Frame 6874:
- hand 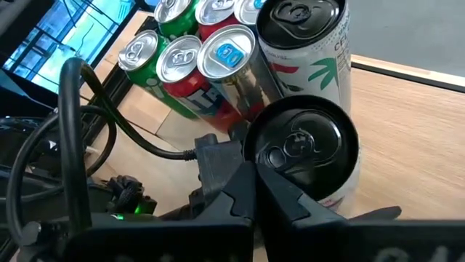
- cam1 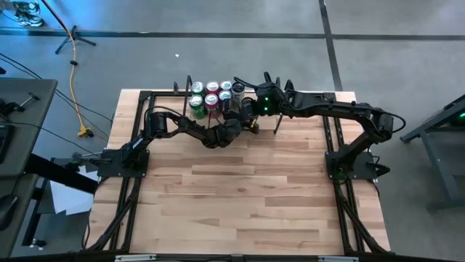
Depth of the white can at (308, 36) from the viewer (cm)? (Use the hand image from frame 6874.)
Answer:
13.5cm.
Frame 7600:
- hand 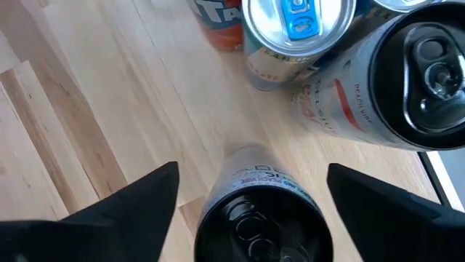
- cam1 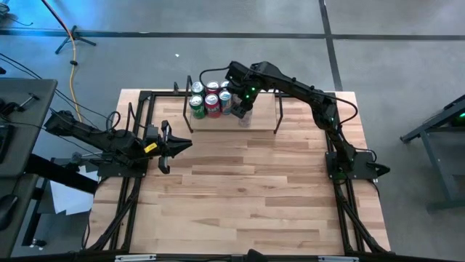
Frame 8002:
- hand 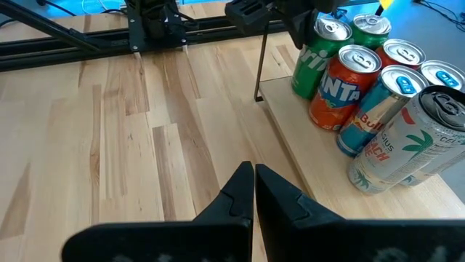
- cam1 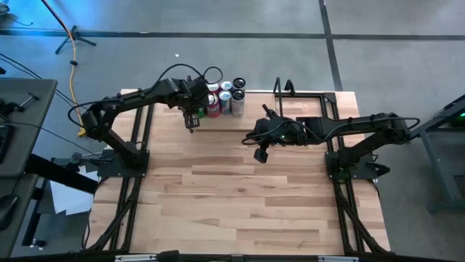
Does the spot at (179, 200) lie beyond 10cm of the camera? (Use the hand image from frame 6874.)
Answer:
Yes.
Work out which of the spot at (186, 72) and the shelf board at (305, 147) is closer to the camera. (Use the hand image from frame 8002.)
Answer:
The shelf board at (305, 147).
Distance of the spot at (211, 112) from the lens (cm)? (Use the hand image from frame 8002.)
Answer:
45.0cm.
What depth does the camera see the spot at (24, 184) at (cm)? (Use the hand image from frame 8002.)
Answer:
35.3cm.
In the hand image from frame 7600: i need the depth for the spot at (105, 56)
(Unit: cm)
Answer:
29.0cm.
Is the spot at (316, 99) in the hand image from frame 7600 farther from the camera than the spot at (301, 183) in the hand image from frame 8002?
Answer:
No.
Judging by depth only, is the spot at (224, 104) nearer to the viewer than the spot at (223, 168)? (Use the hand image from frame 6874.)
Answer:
No.
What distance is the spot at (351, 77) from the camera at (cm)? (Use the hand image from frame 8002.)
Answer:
28.9cm.
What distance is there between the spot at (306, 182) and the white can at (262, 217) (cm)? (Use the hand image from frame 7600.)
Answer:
16.7cm.
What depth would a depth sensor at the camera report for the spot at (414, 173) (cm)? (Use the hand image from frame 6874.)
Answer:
21.9cm.
